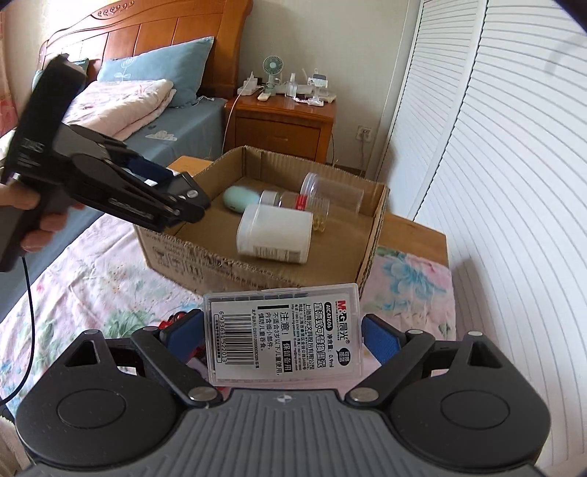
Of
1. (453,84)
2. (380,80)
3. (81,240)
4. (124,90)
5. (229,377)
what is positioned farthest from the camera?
(380,80)

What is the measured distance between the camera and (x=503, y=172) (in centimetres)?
36.8

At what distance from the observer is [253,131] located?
3.672ft

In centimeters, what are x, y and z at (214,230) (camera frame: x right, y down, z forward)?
(-9.4, -2.9, 36.1)

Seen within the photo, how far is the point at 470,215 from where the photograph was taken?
48.1 centimetres

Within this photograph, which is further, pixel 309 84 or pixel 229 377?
pixel 309 84

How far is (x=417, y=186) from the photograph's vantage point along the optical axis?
86.5 centimetres

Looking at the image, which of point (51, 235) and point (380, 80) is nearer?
point (51, 235)

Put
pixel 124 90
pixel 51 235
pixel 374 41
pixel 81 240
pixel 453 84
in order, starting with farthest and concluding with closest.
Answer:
pixel 374 41 > pixel 124 90 > pixel 453 84 > pixel 81 240 > pixel 51 235

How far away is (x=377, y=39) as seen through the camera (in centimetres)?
101.7

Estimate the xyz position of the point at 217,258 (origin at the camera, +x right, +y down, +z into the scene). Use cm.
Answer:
(-6.1, 0.6, 24.6)

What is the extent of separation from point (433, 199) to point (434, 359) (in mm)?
725

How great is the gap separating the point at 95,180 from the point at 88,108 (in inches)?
40.70

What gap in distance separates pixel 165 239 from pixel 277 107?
0.980 metres

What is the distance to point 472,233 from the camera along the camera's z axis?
1.531 feet

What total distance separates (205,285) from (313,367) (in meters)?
0.193

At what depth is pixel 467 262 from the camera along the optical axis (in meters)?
0.469

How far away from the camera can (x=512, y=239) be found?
13.22 inches

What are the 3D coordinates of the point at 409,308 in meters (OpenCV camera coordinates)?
(0.158, 0.072, 0.316)

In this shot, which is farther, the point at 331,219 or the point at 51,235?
the point at 331,219

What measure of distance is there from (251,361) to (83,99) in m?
1.352

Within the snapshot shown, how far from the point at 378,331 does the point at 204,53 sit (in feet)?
4.493

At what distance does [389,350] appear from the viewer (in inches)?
4.03
